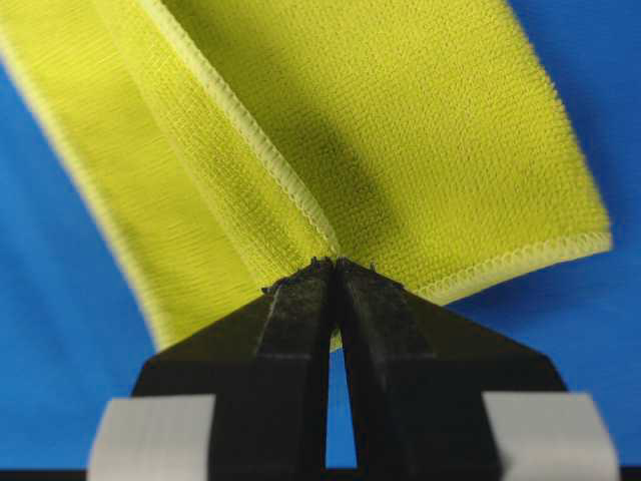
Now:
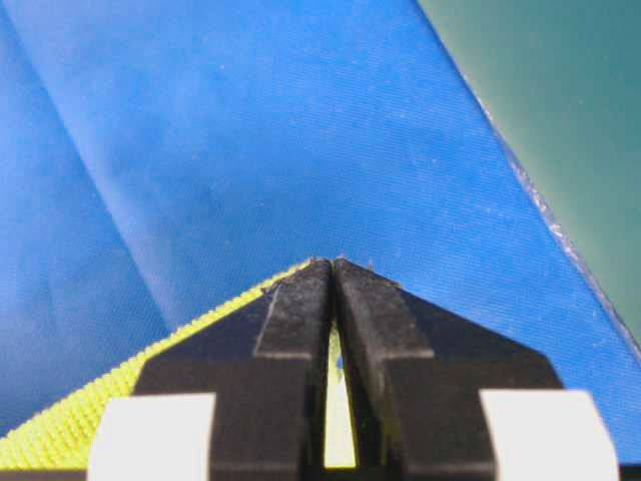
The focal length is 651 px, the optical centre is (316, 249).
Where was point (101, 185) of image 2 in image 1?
out of view
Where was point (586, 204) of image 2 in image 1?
out of view
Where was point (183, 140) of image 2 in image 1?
out of view
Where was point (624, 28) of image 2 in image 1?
out of view
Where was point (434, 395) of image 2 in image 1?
on the gripper
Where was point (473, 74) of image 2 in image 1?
out of view
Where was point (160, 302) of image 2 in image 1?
out of view
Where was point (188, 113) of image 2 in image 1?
out of view
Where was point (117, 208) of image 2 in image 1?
out of view
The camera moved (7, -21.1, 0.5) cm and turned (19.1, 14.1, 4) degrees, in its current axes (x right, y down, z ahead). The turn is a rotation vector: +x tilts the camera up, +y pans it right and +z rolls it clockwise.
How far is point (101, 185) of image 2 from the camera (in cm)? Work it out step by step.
In image 1: out of view, so can't triangulate
Depth: about 27.5 cm
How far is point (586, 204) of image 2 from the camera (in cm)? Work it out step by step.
In image 1: out of view, so can't triangulate
Depth: about 29.8 cm
